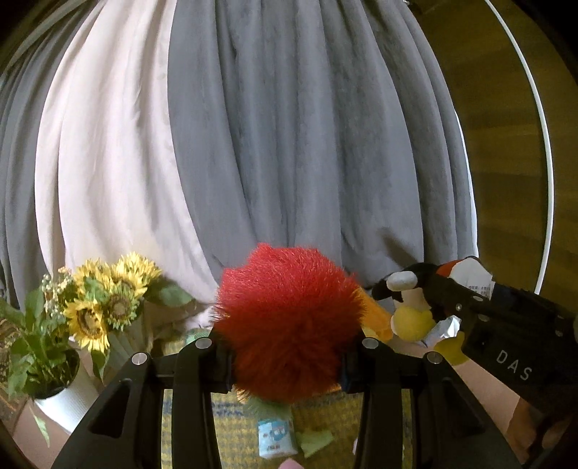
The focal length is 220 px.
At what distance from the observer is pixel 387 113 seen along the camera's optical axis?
36.1cm

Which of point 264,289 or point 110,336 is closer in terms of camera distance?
point 264,289

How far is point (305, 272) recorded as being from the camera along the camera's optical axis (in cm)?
9.4

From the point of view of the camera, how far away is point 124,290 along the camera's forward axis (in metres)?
0.287

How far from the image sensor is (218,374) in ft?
0.222

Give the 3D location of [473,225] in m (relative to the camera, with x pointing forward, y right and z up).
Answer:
(0.398, 0.458, 0.048)

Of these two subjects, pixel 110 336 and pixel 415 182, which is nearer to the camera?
pixel 110 336

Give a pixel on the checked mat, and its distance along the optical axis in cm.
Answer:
(231, 429), 26.1 cm

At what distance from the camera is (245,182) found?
42.9 centimetres

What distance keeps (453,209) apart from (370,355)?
0.434 metres

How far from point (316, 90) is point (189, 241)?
0.445 meters

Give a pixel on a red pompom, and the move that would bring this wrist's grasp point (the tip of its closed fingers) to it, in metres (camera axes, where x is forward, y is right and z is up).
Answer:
(287, 323), offset (-0.052, 0.001, 0.006)

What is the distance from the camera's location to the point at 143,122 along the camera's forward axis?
35.8 cm

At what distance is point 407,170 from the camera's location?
395 millimetres

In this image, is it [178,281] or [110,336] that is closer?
[110,336]

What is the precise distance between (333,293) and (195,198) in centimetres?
41.1

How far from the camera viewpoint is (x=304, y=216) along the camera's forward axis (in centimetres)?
44.8

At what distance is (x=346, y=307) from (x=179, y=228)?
48.8 centimetres

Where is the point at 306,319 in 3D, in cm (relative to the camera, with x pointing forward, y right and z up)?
(8.1, 0.8, -2.8)
